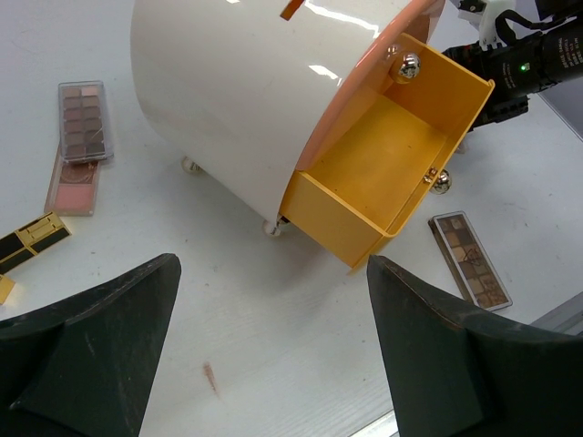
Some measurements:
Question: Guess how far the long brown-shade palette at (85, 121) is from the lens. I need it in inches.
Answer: That's 16.6 in.

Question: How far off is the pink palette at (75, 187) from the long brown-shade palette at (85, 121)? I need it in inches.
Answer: It's about 3.4 in.

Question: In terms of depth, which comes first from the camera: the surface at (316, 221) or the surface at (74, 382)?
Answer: Going with the surface at (74, 382).

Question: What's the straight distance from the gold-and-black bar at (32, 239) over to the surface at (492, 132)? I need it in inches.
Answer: Best guess: 25.1 in.

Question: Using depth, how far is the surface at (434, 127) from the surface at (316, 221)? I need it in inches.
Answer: Best guess: 8.4 in.

